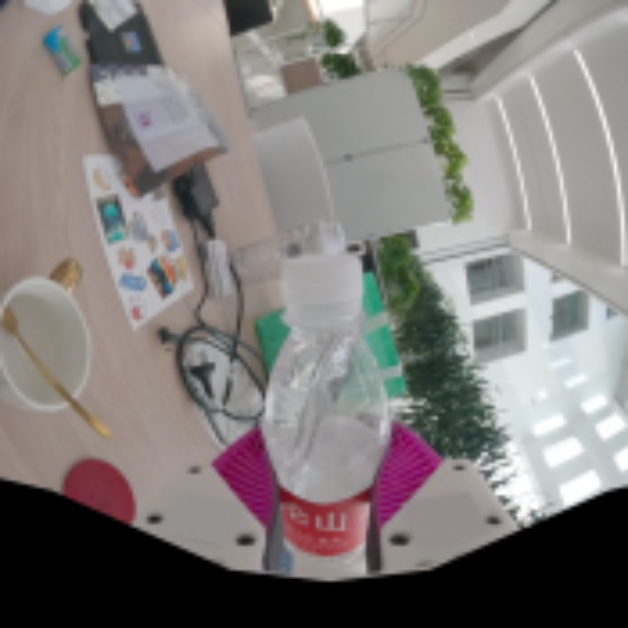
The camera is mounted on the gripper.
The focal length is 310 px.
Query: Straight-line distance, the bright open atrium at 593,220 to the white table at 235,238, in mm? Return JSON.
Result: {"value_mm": 6296}
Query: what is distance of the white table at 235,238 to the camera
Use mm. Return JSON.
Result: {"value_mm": 610}
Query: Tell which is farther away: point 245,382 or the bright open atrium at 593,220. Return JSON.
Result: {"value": "bright open atrium at 593,220"}
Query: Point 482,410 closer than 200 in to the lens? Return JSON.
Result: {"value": true}
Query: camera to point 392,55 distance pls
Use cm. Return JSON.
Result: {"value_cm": 445.2}
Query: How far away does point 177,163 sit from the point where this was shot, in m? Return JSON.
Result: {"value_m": 0.364}
